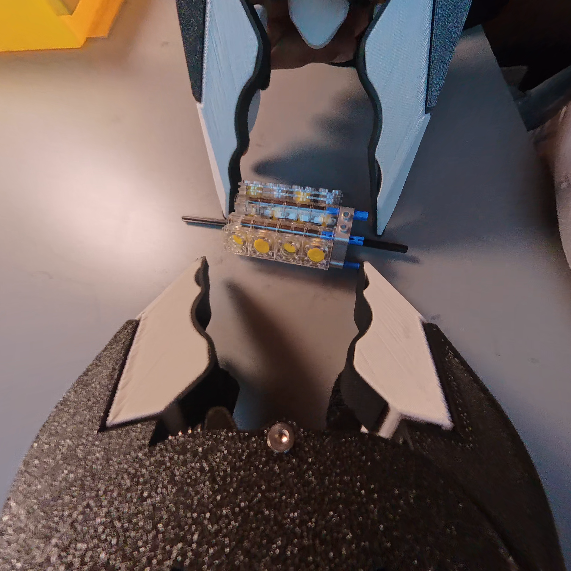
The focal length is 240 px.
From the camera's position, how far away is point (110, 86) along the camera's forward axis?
0.22 m

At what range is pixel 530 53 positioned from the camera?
24.3cm

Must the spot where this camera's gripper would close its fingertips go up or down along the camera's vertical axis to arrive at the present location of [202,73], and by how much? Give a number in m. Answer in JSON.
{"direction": "up", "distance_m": 0.086}

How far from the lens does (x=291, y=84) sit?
0.669 ft

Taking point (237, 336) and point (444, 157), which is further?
point (444, 157)

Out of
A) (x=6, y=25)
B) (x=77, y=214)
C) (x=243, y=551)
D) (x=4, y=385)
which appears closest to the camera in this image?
(x=243, y=551)

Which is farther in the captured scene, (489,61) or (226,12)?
(489,61)

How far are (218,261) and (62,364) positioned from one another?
0.381 ft

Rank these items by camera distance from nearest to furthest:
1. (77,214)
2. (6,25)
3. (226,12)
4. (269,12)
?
(226,12), (269,12), (77,214), (6,25)

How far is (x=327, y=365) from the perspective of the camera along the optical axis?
13.9 cm

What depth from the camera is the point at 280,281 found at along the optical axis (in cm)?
15.5

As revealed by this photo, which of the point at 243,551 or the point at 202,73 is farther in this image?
the point at 202,73

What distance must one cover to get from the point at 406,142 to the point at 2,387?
0.27m

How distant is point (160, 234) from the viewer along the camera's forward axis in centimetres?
17.3

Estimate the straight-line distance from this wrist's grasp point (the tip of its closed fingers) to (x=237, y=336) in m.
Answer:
0.06

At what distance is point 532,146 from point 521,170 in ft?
0.07

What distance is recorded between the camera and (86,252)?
0.17 m

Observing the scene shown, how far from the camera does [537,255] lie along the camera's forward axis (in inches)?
5.72

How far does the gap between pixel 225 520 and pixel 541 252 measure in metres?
0.20

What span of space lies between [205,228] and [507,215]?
20.1 centimetres

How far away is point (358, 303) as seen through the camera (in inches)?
4.20

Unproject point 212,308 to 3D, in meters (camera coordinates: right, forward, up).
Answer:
(-0.047, 0.154, -0.015)

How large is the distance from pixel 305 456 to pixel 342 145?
0.648ft

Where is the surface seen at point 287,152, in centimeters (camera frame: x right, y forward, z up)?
(0.1, 18.4, 10.3)

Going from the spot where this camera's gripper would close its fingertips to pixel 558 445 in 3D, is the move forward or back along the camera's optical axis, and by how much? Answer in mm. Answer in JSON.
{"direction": "back", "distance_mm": 34}

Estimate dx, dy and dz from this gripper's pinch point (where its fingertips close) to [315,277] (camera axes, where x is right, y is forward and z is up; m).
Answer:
(0.019, 0.002, -0.009)

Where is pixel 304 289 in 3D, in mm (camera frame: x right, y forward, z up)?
(12, 153, -3)
